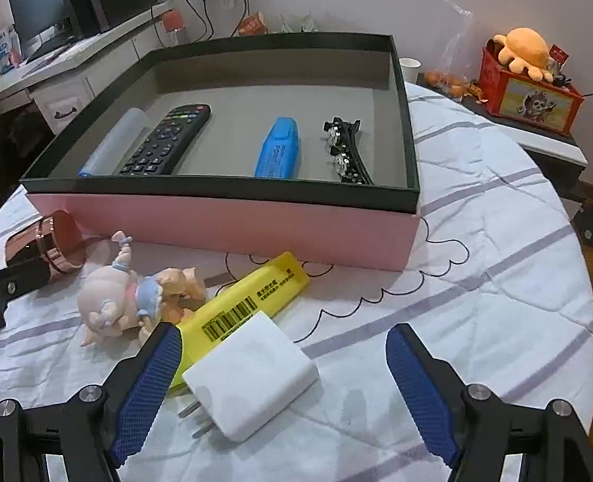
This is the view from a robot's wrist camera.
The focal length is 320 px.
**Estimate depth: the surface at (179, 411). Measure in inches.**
Close to 5in.

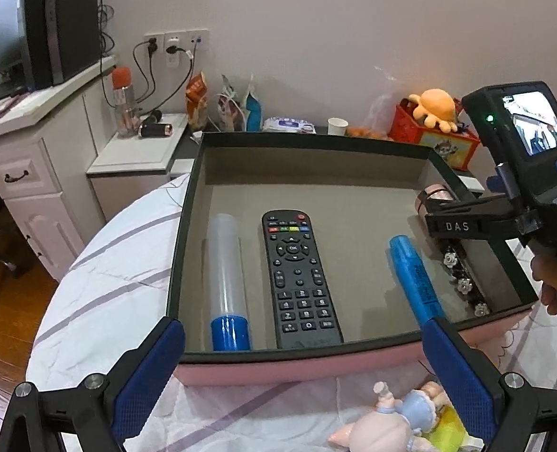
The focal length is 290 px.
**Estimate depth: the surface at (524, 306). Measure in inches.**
Close to 6in.

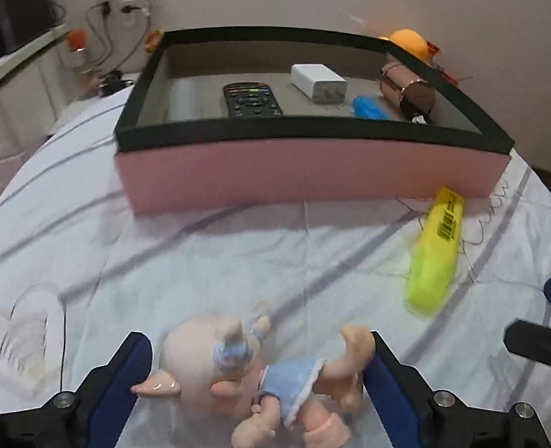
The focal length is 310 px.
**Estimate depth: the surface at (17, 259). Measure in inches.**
Close to 6in.

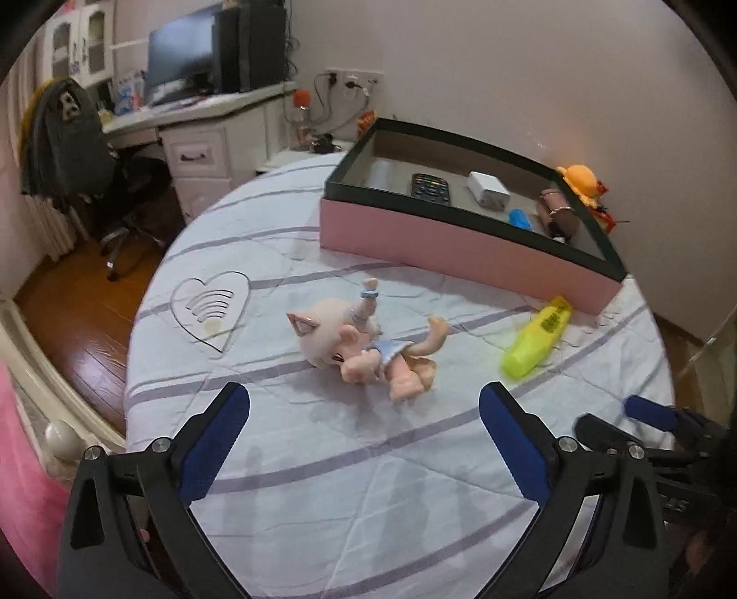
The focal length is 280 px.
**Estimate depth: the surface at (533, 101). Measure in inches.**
Close to 29in.

